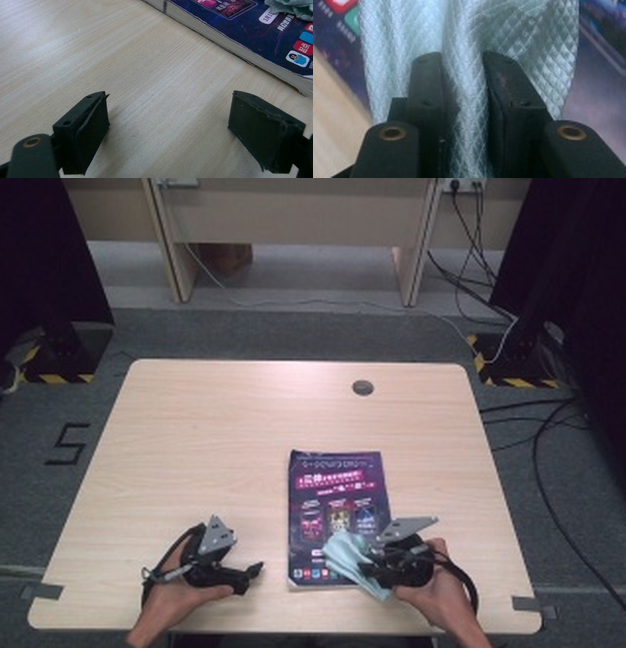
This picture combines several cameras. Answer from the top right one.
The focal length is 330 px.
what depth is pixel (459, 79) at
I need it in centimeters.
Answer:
Pixel (459, 79) sits about 8.5 centimeters away.
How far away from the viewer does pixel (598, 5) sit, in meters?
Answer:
It's 0.121 meters away.
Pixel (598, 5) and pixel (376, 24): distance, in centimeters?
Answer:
Close to 7.9 centimeters.
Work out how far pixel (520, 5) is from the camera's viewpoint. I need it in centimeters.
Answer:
The camera is 9.9 centimeters from pixel (520, 5).
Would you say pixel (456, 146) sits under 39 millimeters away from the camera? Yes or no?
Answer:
No.
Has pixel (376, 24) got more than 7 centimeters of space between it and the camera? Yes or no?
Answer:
Yes.
